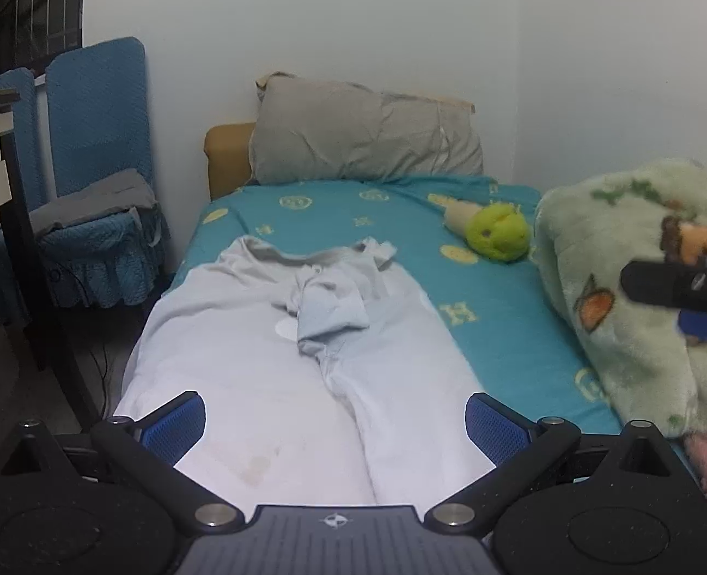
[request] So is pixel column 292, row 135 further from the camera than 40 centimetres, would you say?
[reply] Yes
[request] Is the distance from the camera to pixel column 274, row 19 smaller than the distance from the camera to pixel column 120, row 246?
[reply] No
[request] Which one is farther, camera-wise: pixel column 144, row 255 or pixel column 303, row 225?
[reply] pixel column 144, row 255
